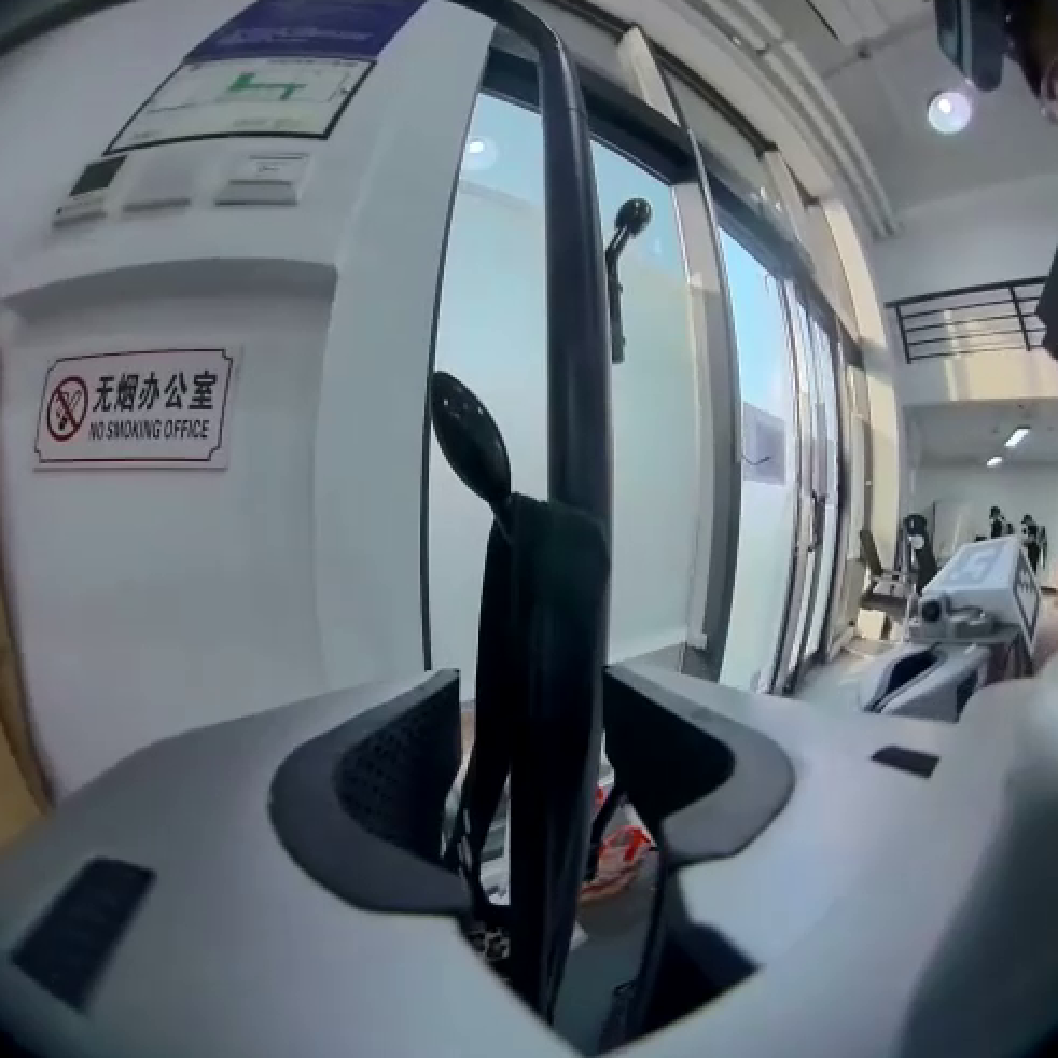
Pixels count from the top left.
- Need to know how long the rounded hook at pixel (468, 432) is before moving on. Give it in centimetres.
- 4.9 cm.
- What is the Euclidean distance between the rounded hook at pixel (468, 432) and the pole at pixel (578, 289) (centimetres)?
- 7.0 cm.
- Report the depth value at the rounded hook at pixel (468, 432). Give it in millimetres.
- 94 mm.
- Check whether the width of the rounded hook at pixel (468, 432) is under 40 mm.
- Yes.
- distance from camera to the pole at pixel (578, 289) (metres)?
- 0.106 m.
